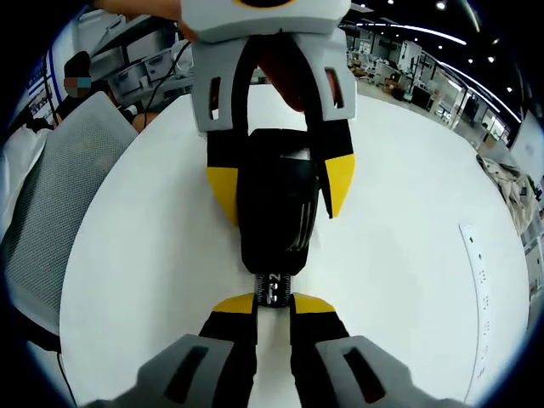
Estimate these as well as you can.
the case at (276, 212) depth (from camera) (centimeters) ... 8.9
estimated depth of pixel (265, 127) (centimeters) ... 26.2
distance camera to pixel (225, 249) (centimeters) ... 14.7
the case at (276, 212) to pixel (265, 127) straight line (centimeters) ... 21.9
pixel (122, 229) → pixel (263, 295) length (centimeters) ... 17.7
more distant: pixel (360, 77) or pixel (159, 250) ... pixel (360, 77)
